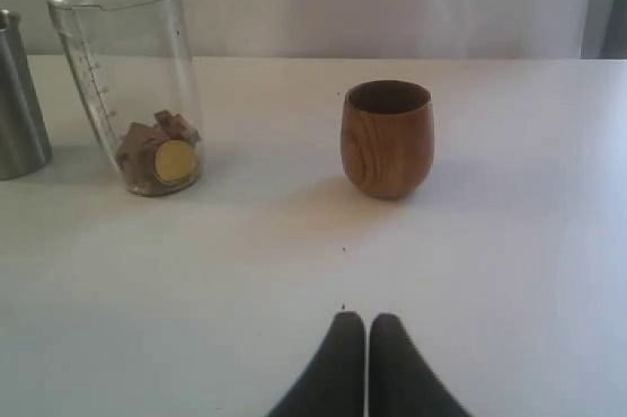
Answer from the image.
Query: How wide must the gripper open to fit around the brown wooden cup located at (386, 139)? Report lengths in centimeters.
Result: 7.3 cm
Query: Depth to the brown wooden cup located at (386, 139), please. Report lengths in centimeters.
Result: 40.8 cm
